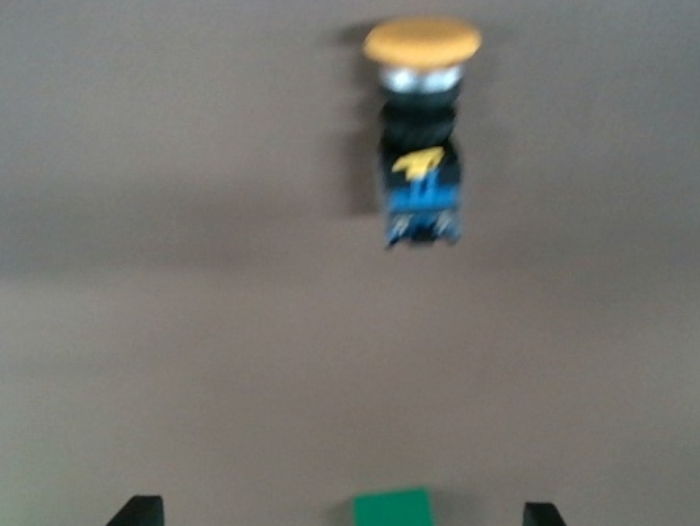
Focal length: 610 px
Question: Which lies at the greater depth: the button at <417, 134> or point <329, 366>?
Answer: point <329, 366>

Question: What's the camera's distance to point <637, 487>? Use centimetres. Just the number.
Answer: 40.4

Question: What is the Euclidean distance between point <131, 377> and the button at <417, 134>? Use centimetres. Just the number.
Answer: 20.1

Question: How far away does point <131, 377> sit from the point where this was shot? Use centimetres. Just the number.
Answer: 32.1

